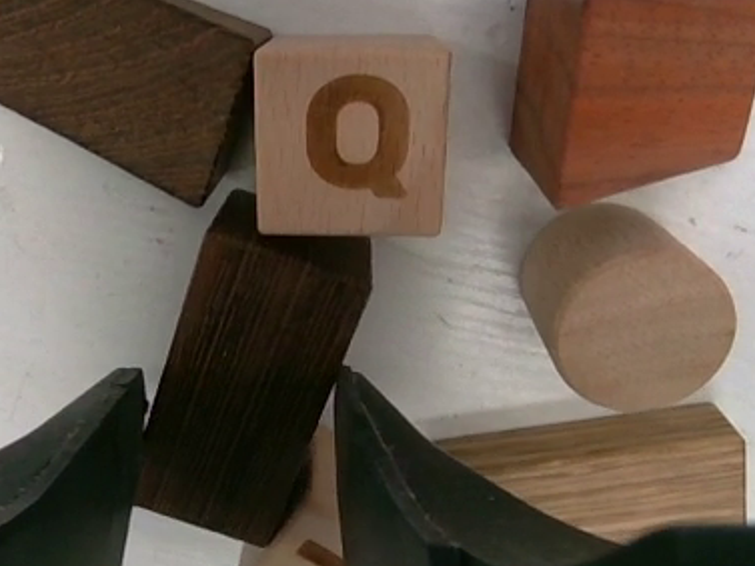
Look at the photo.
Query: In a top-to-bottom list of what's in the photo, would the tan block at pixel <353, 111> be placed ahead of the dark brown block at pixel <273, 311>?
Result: yes
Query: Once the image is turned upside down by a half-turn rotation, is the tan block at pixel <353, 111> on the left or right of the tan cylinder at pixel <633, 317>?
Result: right
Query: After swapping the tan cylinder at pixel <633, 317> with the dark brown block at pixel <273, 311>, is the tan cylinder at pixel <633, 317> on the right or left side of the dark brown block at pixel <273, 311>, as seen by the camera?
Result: left
